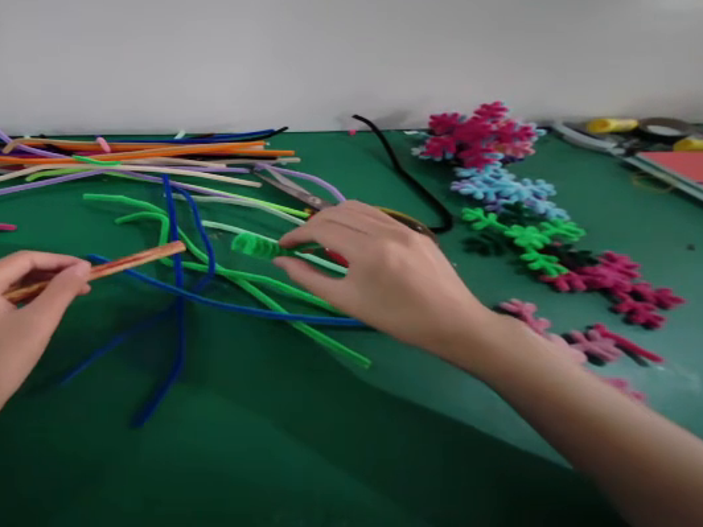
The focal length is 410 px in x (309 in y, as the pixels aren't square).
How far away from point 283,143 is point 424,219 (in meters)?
0.211

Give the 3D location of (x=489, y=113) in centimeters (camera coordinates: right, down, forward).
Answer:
(14.8, -22.9, 54.3)

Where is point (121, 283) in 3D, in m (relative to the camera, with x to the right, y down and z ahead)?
(-0.164, 0.024, 0.274)

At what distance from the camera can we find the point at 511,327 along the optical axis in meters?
0.267

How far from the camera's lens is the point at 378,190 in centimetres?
48.9

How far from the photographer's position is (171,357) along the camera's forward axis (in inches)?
10.11

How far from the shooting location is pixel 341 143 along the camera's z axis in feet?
1.796

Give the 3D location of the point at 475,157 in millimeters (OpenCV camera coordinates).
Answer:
(132, -164, 547)

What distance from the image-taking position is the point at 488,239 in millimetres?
469

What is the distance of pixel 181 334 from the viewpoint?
0.269 meters

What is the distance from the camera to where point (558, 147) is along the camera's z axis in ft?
2.357

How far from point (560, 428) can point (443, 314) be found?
89 mm

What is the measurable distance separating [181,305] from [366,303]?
130mm

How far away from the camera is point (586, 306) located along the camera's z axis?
452 millimetres

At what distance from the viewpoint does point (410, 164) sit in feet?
1.817
